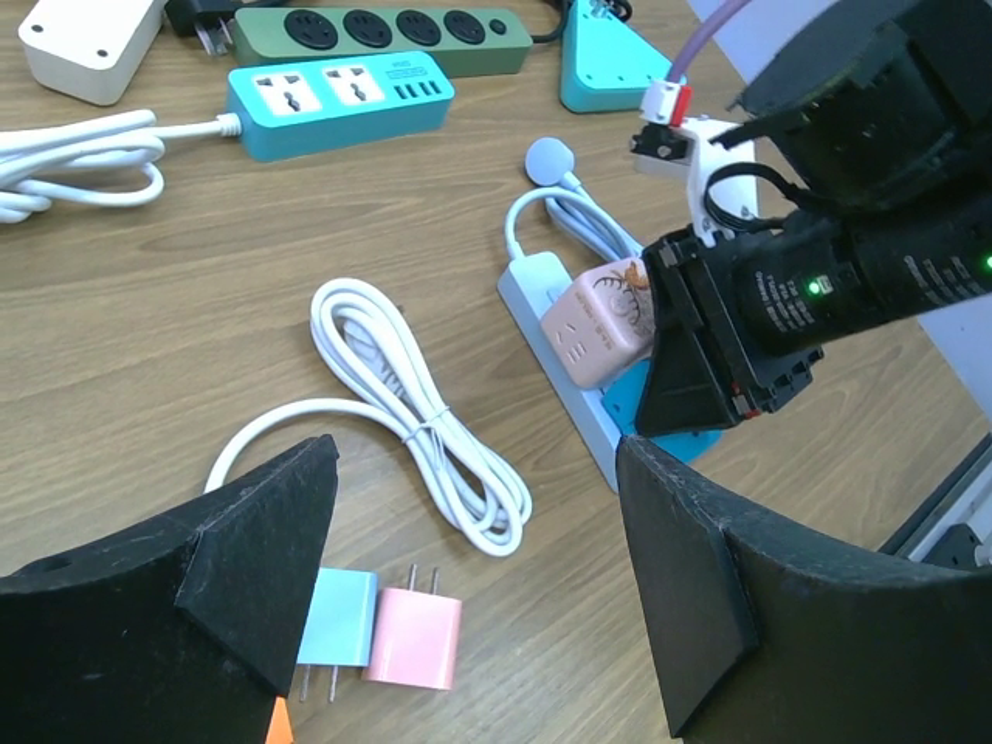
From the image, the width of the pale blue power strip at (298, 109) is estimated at 58 millimetres.
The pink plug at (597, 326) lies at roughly 348 millimetres from the camera.
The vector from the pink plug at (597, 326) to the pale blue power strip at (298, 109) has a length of 239 millimetres.
